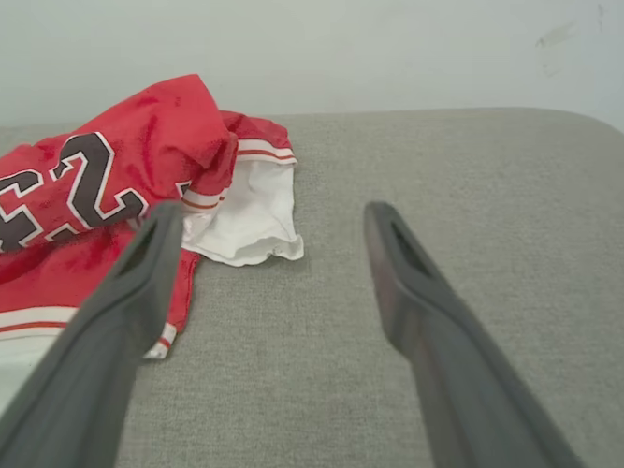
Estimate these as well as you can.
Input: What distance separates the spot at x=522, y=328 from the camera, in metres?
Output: 0.273
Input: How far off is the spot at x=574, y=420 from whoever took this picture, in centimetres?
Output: 23.6
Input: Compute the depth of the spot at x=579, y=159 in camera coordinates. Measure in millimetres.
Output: 410
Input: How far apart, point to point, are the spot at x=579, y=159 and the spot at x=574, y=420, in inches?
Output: 10.0
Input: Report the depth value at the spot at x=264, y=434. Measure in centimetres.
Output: 22.4
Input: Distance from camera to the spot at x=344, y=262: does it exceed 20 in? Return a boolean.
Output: False
